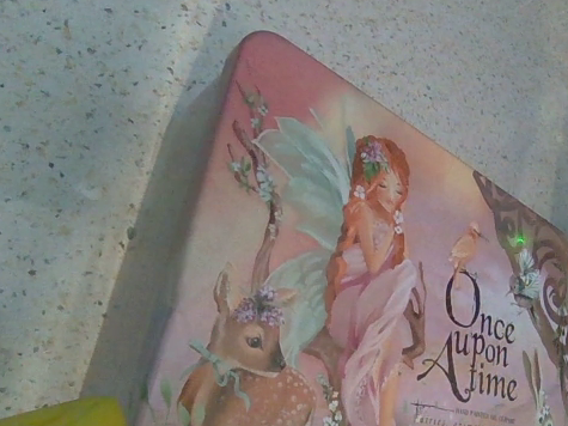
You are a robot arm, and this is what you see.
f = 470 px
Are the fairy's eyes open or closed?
Closed
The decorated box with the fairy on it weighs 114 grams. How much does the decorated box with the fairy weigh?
114 grams
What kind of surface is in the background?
A pale speckled surface
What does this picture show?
A pink box or tin decorated with a red-haired fairy and a fawn lies on a speckled surface, with part of something yellow in the bottom left corner.
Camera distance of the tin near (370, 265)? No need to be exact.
184 mm or so.
